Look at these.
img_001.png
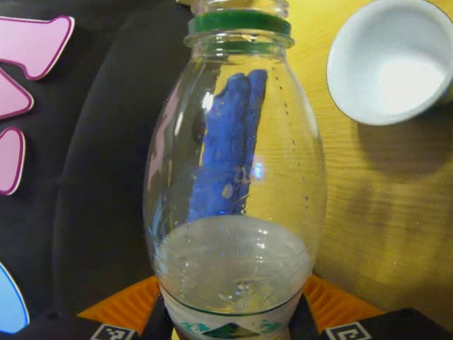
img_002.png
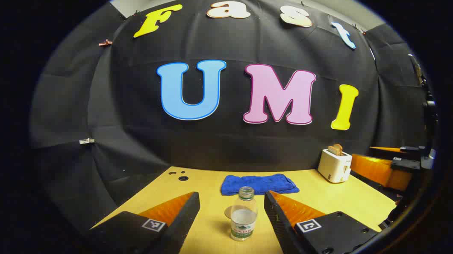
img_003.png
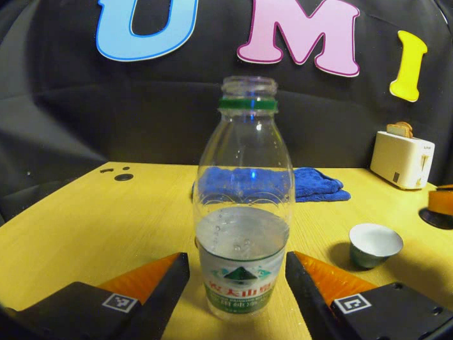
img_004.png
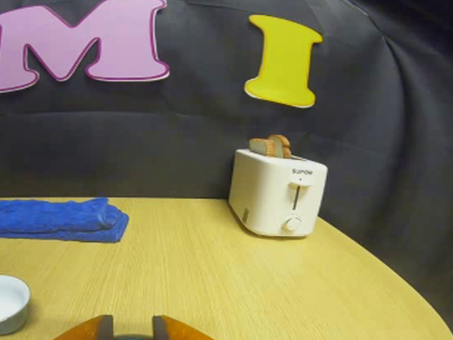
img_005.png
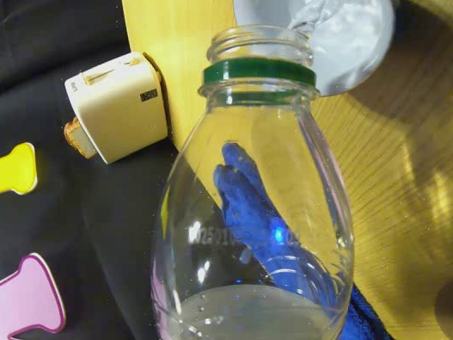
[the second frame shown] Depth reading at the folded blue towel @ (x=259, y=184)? 53.3cm
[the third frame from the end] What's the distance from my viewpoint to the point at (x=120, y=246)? 24.3cm
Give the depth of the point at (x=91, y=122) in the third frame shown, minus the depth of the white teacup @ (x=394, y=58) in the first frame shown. 32.4cm
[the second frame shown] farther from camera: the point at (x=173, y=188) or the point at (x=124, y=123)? the point at (x=124, y=123)
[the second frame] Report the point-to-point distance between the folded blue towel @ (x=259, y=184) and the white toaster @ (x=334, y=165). 39.9cm
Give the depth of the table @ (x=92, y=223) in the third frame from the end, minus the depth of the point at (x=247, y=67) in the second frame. -26.7cm
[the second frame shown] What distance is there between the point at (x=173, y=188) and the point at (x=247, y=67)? 70.8cm
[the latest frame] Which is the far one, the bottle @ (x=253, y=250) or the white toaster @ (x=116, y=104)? the white toaster
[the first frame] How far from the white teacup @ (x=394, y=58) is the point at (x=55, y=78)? 43.9cm
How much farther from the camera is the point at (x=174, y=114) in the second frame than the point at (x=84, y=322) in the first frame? 52.5cm
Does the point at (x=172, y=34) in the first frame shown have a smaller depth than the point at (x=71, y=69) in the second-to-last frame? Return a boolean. true
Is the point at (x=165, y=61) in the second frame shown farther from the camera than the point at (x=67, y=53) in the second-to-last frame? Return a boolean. true
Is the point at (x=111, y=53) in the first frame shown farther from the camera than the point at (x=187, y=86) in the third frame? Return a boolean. false
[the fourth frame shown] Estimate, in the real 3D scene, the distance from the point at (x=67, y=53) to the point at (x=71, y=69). 4.0cm
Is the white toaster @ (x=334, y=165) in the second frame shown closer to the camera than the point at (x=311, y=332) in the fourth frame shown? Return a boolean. false
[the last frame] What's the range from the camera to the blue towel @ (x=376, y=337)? 20.7cm
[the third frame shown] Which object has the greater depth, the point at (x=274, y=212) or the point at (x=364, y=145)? the point at (x=364, y=145)
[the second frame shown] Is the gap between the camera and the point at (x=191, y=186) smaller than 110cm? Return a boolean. true
